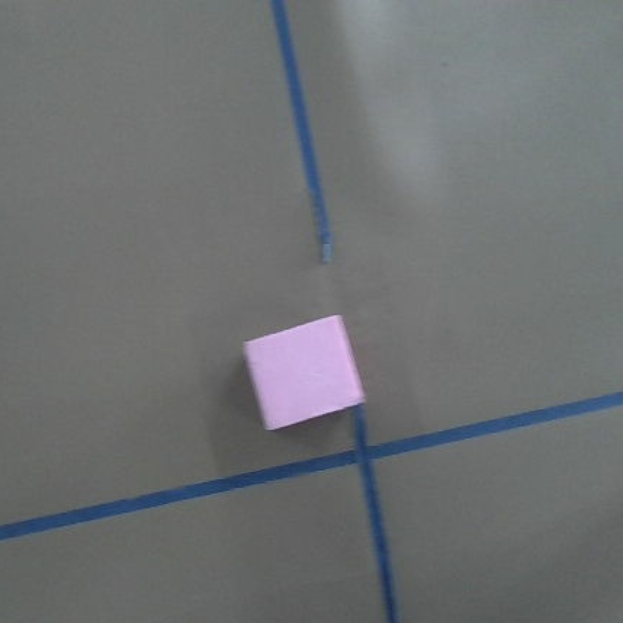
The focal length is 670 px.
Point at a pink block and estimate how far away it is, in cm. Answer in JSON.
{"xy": [302, 369], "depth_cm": 43.2}
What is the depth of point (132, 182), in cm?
49.7
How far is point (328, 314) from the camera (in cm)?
49.6
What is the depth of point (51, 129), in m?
0.497
